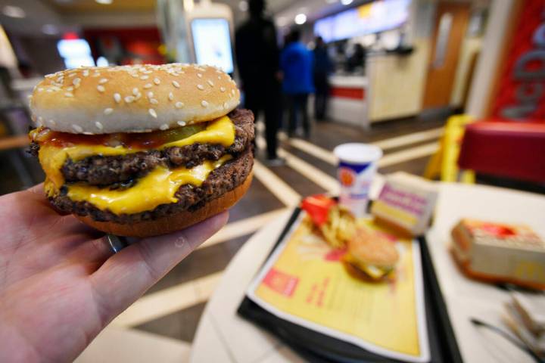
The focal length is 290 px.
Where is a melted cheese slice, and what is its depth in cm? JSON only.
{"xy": [81, 152], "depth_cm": 14.2}
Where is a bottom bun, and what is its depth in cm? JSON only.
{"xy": [172, 218], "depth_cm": 15.2}
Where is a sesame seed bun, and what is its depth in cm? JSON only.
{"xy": [132, 98], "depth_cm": 13.7}
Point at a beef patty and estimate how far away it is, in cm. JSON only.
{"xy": [156, 156], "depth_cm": 14.6}
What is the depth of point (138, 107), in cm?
13.8
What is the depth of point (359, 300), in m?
0.166
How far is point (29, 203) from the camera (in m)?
0.194
